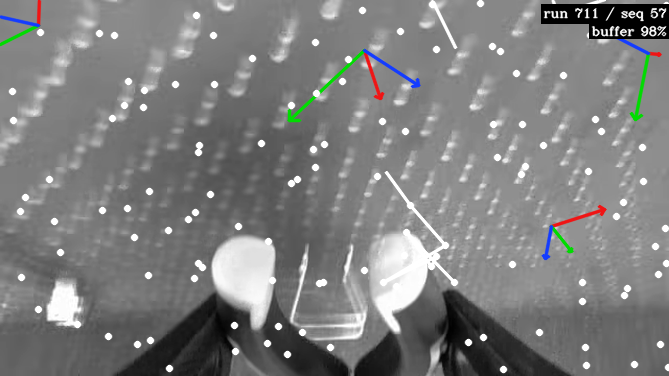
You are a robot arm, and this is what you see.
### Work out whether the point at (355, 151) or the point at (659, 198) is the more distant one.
The point at (659, 198).

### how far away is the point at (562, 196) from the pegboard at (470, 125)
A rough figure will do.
About 3 inches.

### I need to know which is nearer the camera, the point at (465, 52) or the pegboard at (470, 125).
The point at (465, 52).

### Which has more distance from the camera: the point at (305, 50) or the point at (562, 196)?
The point at (562, 196).

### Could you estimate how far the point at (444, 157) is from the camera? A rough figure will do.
About 6 inches.

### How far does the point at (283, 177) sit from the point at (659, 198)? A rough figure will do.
About 8 inches.

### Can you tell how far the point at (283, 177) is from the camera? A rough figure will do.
About 6 inches.

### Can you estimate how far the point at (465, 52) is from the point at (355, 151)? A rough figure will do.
About 2 inches.

